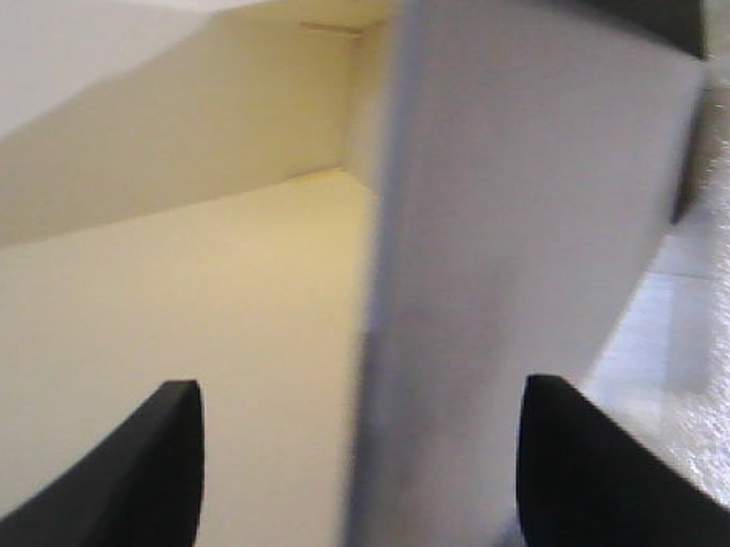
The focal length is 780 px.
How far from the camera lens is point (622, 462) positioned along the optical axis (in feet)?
0.300

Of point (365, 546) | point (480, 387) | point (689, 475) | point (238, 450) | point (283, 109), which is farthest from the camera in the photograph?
point (689, 475)

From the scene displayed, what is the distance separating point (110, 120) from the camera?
16.90 inches

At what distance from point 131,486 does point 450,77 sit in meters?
0.062

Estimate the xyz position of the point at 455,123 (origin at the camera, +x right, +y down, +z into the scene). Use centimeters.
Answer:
(1.2, -2.0, 10.4)

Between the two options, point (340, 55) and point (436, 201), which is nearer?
point (436, 201)

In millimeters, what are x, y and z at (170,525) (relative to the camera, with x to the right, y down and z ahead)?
(-25, 32, 101)

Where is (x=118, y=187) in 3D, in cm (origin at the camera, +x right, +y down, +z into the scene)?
(-13.9, -4.9, 44.1)

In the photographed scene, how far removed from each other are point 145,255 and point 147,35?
0.409 ft

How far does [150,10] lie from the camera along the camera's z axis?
429 mm

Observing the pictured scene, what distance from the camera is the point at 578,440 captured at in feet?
0.316

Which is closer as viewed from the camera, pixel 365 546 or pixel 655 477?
pixel 655 477

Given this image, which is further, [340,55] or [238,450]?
[340,55]

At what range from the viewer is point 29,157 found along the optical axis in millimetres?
389

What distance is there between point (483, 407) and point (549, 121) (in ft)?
0.185

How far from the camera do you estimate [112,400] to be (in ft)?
1.079

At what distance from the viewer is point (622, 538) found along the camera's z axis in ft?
0.267

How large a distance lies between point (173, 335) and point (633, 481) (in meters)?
0.306

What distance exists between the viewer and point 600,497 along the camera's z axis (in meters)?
0.088

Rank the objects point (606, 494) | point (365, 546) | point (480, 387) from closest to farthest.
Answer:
point (606, 494) < point (365, 546) < point (480, 387)

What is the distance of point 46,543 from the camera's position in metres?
0.076

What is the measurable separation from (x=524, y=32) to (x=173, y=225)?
14.64 inches

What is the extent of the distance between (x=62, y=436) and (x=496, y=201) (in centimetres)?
23.2
